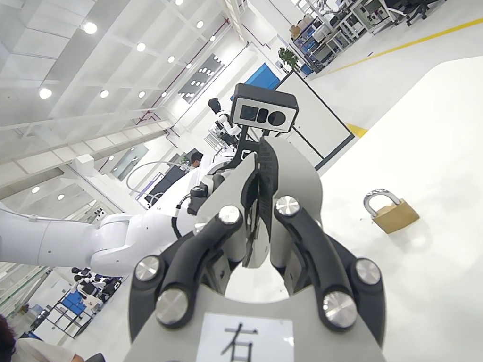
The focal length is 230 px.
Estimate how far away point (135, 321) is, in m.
0.060
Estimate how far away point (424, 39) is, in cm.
250.8
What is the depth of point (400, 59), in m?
2.662
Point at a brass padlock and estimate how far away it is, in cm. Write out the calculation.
Position in the image: (390, 214)
Endpoints: (375, 223), (400, 199)
Span in the image = sqrt((400 - 375)^2 + (223 - 199)^2) = 35 px
True span ≈ 4.2 cm
Distance = focal length * true span / span in the image = 230 * 4.2 / 35 = 27.6 cm
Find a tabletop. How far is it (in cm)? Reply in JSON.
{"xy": [463, 143], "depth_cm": 27.6}
